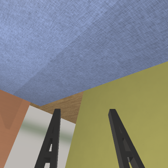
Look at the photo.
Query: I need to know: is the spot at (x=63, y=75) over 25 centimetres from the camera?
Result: yes
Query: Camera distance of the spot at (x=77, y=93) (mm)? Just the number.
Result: 2757
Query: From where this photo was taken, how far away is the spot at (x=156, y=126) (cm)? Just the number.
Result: 60.9
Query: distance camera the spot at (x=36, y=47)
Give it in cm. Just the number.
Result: 39.9
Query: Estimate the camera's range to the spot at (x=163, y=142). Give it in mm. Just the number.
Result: 561
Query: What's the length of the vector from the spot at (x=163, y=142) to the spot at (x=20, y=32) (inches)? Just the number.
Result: 23.8
